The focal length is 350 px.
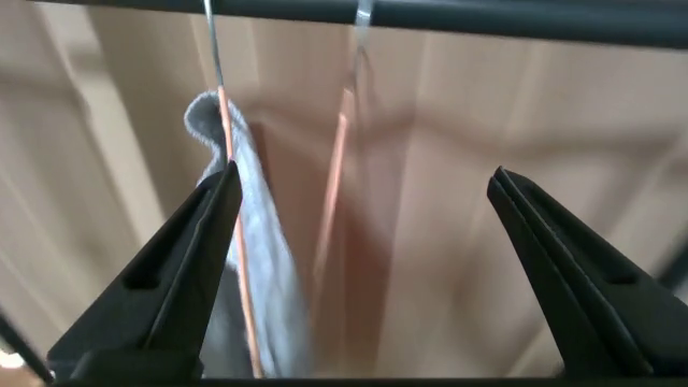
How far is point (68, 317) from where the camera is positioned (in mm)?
742

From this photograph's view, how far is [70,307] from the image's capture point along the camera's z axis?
0.73m

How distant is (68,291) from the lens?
696 millimetres
